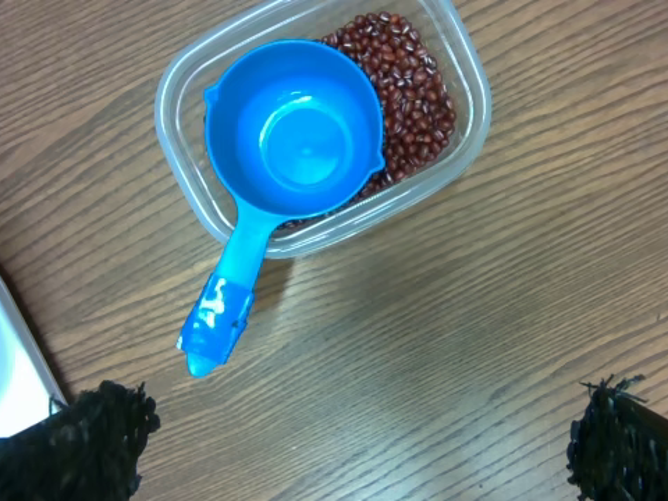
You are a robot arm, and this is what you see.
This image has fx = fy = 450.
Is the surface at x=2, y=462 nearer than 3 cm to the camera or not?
No
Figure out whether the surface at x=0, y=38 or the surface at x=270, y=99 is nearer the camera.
The surface at x=270, y=99
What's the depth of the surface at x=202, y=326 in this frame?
Roughly 22.5 cm
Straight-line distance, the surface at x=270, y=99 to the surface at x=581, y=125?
Roughly 20.1 cm
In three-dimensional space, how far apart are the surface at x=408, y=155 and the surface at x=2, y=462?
Roughly 22.3 cm
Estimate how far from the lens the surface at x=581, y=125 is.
Roughly 28.6 cm
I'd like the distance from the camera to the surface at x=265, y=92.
Roughly 25.3 cm
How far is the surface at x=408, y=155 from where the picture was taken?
Roughly 25.3 cm
